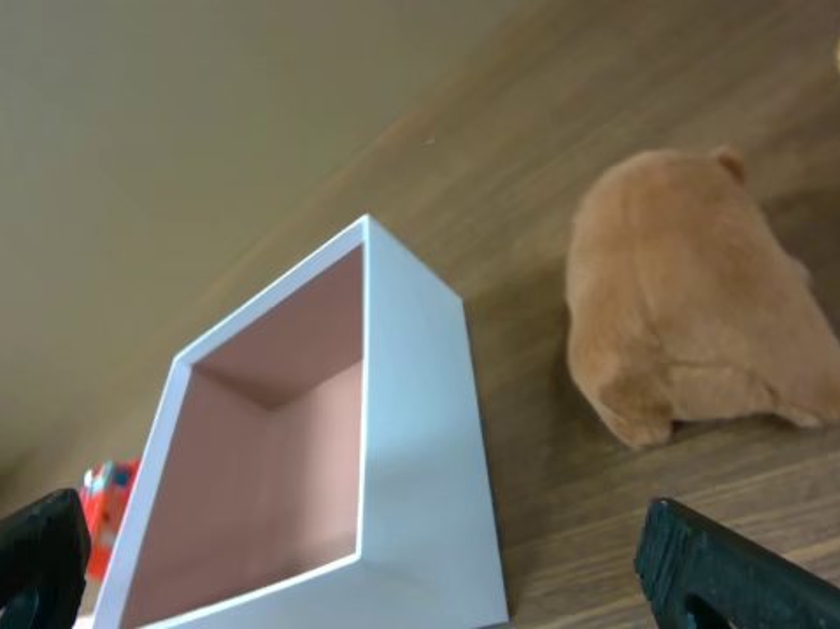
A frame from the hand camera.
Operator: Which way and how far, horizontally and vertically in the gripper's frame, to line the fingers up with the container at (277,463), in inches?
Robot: It's 2.7 in left and 7.7 in down.
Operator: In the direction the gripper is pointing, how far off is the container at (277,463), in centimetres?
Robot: I'd say 25.0 cm.
